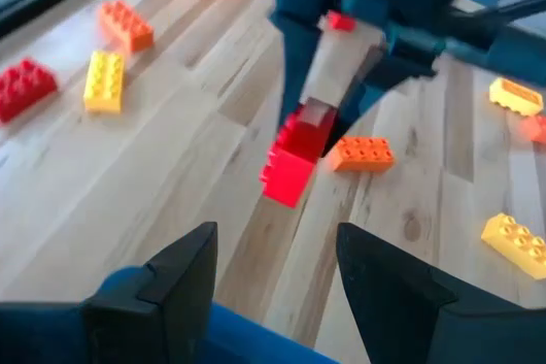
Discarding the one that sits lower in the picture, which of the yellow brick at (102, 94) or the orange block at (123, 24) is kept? the orange block
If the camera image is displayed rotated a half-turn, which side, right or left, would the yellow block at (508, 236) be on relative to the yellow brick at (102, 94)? left
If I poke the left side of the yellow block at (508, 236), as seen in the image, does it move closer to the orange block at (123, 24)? no
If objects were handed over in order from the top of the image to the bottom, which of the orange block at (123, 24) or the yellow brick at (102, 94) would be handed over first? the orange block
